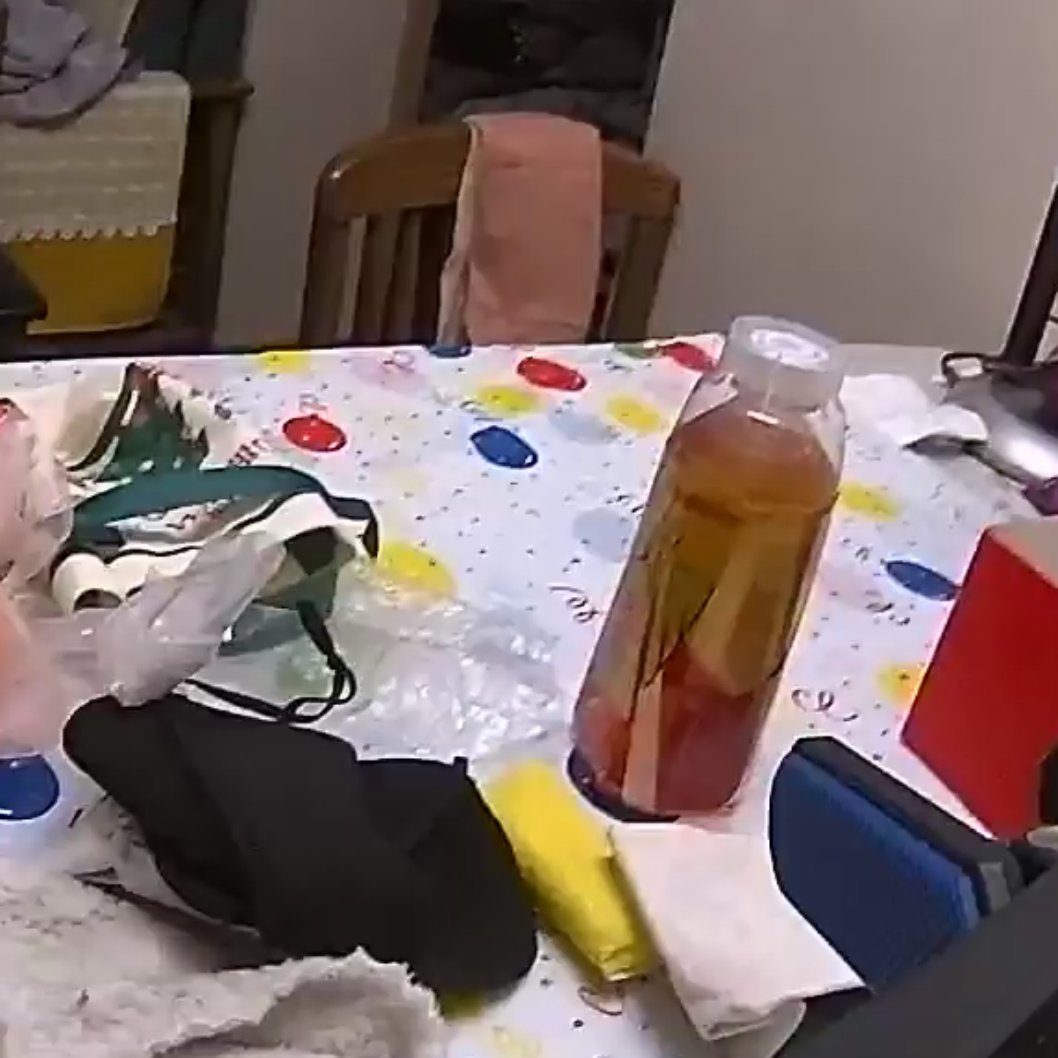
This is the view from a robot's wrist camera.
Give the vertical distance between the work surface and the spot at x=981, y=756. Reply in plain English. Its height is 0.023 metres.
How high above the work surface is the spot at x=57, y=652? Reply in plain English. It's 0.053 metres up.
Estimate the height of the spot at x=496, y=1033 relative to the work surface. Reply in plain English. Its height is 0.000 metres.
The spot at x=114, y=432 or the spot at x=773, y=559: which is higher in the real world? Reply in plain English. It's the spot at x=773, y=559.
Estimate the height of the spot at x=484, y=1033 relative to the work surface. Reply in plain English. It's 0.000 metres up.
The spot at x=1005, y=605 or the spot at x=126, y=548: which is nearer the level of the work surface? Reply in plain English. The spot at x=126, y=548 is lower.
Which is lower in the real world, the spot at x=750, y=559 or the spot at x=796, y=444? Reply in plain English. The spot at x=750, y=559 is lower.
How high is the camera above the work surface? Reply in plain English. The camera is at 0.312 metres.
